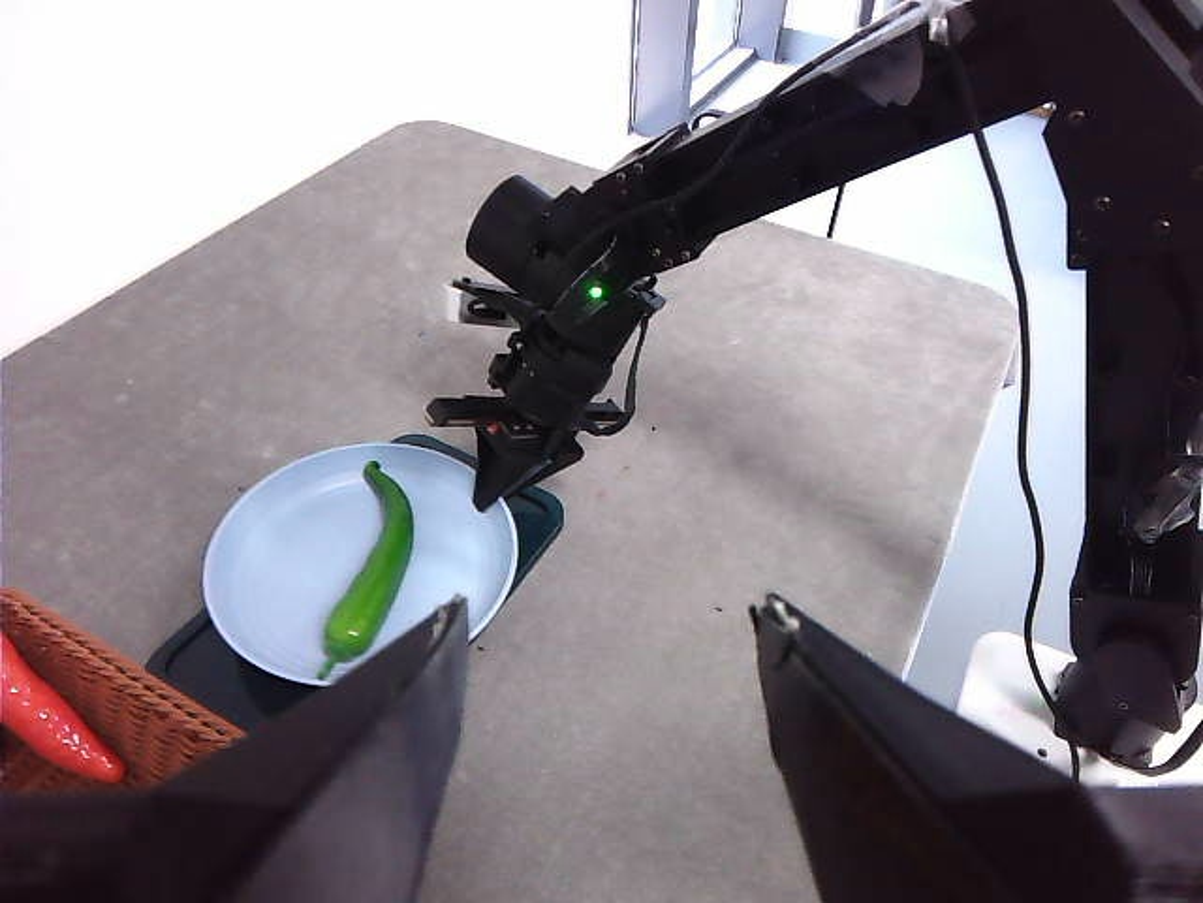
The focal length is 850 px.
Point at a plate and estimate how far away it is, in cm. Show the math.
Location: (286, 554)
Endpoints: (208, 605), (508, 508)
Size in pixels = sqrt((508 - 208)^2 + (605 - 508)^2) = 315 px
True size ≈ 20.4 cm
Depth = focal length * true size / size in pixels = 850 * 20.4 / 315 = 55.0 cm
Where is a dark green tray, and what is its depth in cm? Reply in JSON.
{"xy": [194, 659], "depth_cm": 54.8}
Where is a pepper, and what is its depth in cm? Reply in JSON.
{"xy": [34, 713], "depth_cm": 46.9}
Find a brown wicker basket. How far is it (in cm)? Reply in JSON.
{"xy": [153, 725], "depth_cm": 46.7}
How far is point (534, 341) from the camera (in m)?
0.52
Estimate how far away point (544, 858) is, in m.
0.47
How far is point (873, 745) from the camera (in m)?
0.09
